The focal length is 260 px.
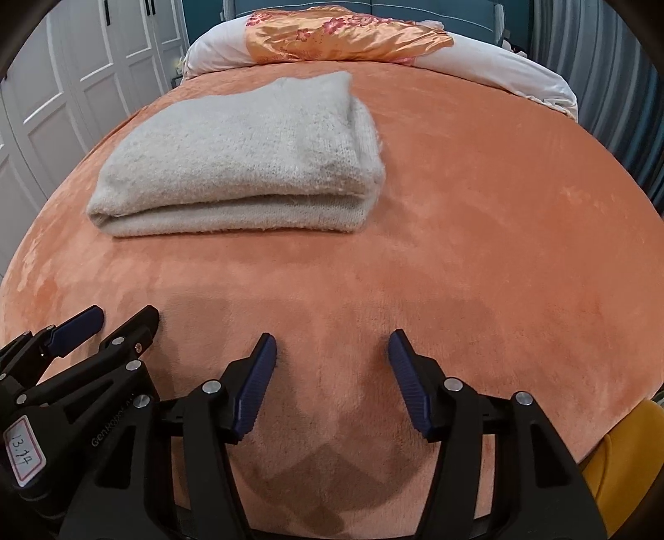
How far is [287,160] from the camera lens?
13.5 cm

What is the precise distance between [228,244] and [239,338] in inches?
2.63

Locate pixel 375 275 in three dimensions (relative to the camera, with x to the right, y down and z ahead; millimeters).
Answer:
(25, 2, 142)

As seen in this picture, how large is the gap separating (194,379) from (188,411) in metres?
0.057

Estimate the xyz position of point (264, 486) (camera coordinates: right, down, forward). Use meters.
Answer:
(-0.030, 0.096, 0.080)

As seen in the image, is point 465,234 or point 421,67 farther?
point 421,67

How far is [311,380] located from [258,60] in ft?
3.478

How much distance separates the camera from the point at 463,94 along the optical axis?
43.0 centimetres

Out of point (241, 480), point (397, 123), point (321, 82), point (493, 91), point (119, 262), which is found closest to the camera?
point (241, 480)

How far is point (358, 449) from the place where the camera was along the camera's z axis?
0.092 m

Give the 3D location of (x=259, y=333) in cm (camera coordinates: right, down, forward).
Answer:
(-3.7, 3.2, 12.3)

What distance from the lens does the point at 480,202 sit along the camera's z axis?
0.180 meters

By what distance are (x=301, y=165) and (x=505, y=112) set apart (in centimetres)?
56.1

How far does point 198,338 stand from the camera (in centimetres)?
12.1

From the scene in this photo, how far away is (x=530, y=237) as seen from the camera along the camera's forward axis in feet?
0.513

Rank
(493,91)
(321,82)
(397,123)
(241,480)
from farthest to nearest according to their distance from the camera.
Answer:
1. (493,91)
2. (397,123)
3. (321,82)
4. (241,480)

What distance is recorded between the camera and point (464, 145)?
247mm

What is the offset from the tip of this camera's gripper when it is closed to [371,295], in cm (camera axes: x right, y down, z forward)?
(2.0, -2.4, 0.6)

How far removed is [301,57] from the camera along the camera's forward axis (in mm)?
675

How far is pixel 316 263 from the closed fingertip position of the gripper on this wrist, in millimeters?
46

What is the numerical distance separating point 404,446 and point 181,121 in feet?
0.846

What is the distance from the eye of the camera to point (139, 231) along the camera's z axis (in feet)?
0.538

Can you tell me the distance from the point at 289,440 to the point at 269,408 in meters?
0.018

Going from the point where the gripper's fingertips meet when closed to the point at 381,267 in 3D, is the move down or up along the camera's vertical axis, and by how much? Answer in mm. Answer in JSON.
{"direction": "up", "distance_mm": 39}

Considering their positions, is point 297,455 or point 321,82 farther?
point 321,82

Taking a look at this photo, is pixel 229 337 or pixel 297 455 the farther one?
pixel 229 337

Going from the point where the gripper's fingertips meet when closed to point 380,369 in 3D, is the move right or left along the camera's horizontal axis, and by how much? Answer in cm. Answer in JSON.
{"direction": "right", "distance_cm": 2.2}
